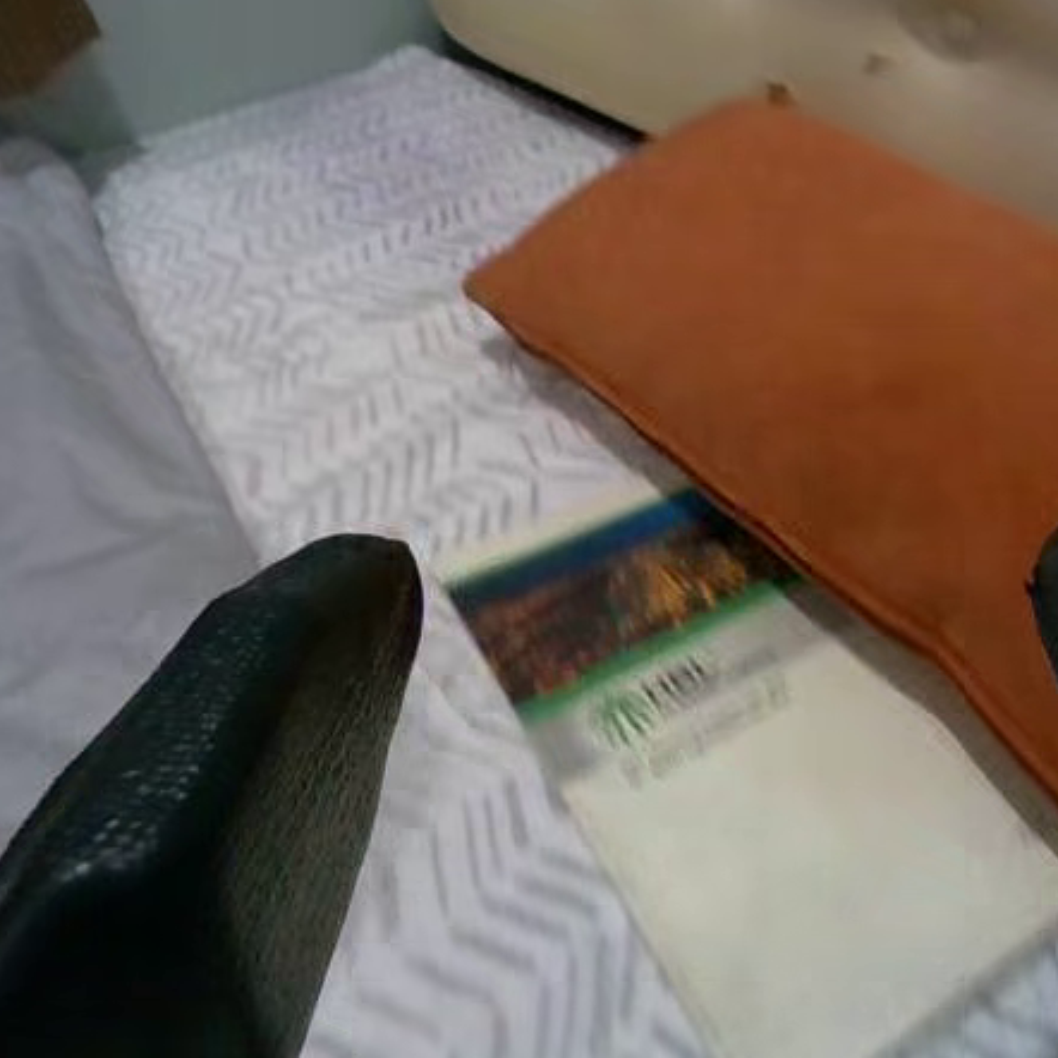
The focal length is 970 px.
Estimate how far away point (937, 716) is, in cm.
41.9
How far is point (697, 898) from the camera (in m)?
0.368
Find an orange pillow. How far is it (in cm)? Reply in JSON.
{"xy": [901, 374], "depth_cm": 42.0}
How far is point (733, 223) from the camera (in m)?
0.509
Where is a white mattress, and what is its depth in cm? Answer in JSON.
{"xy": [293, 238], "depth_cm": 74.2}
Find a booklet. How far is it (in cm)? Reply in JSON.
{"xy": [819, 860], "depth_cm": 37.8}
